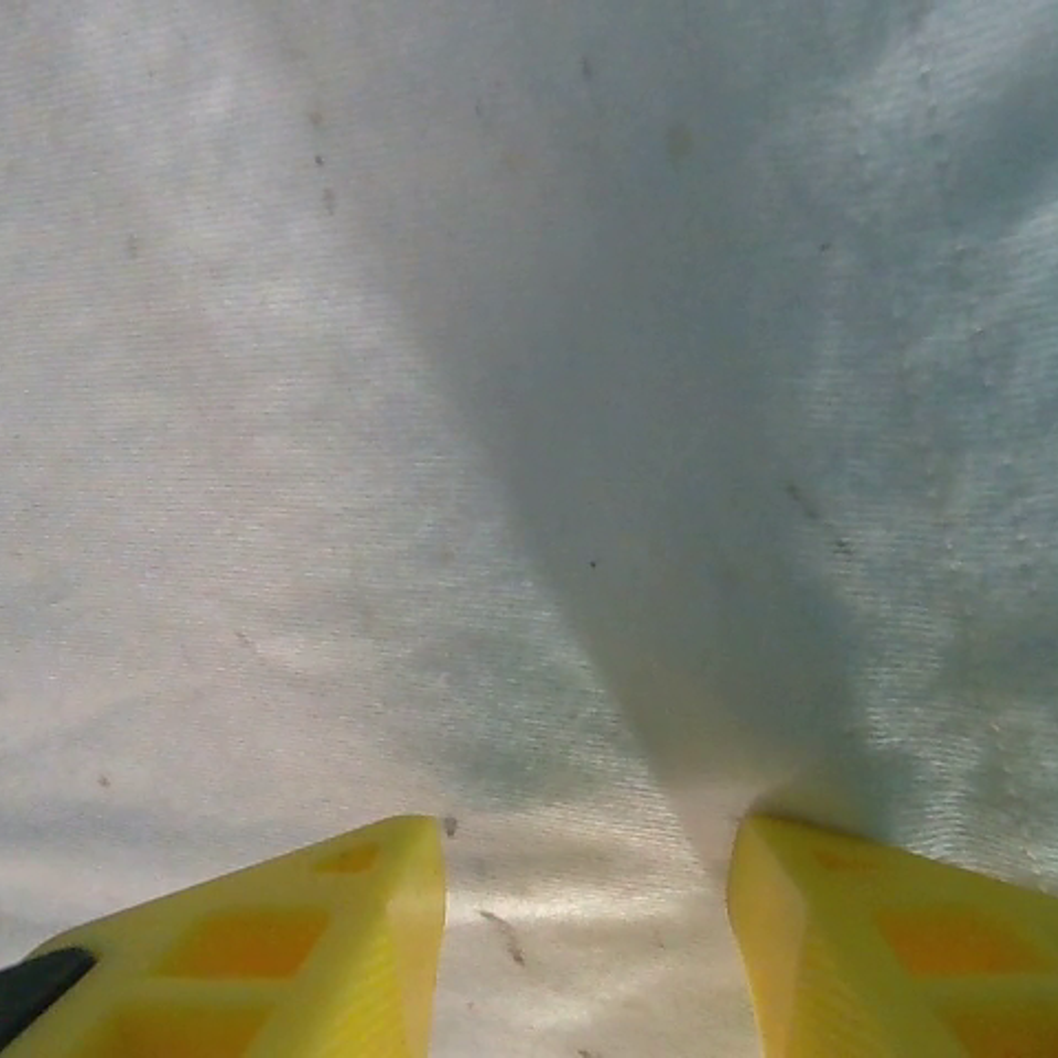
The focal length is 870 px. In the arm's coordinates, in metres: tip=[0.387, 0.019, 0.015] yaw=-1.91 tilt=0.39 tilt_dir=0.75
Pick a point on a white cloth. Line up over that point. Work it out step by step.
White cloth: at (600, 439)
Spot straight below the gripper: (606, 835)
Error right in the image ~ 0.000 m
Error up in the image ~ 0.045 m
Image right, in the arm's axes = (cos(yaw), sin(yaw)) = (cos(-1.91), sin(-1.91)) = (-0.333, -0.943)
Image up, in the arm's axes = (-sin(yaw), cos(yaw)) = (0.943, -0.333)
Move = error right * image right + error up * image up = 0.000 * (-0.333, -0.943) + 0.045 * (0.943, -0.333) = (0.042, -0.015) m
New position = tip + move = (0.387, 0.019) + (0.042, -0.015) = (0.429, 0.004) m
Length of the move = sqrt(0.042**2 + (-0.015)**2) = 0.045 m
Lined up already (within 0.02 m)? 0.045 >= 0.02, so no
